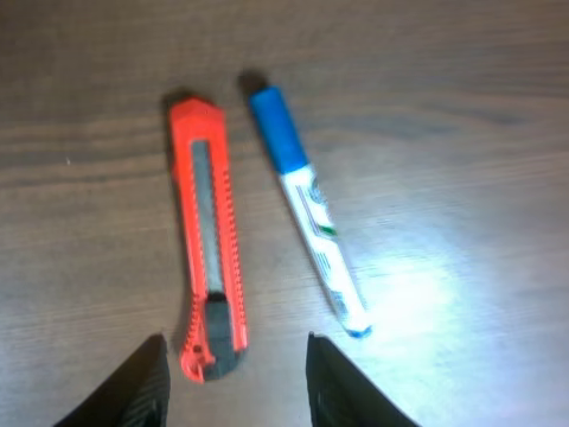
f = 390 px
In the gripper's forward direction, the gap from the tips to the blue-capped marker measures 9.6 cm.
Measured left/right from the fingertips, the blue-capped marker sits 3.1 cm to the right.
